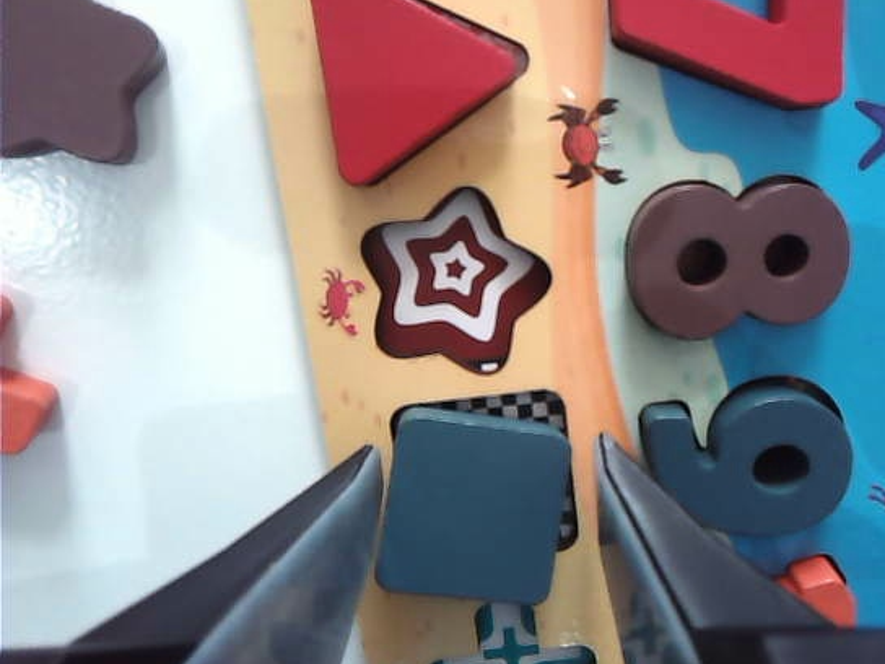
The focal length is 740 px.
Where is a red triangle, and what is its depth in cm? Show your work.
Pixel: (410, 67)
Endpoints: (343, 174), (424, 1)
Span in the image = sqrt((424 - 343)^2 + (174 - 1)^2) = 191 px
True span ≈ 3.2 cm
Distance = focal length * true span / span in the image = 740 * 3.2 / 191 = 12.4 cm
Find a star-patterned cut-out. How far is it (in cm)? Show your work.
Pixel: (461, 316)
Endpoints: (376, 327), (532, 254)
Span in the image = sqrt((532 - 376)^2 + (327 - 254)^2) = 172 px
True span ≈ 3.4 cm
Distance = focal length * true span / span in the image = 740 * 3.4 / 172 = 14.6 cm
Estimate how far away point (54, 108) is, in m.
0.12
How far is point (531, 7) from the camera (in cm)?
13.2
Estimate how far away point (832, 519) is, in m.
0.15
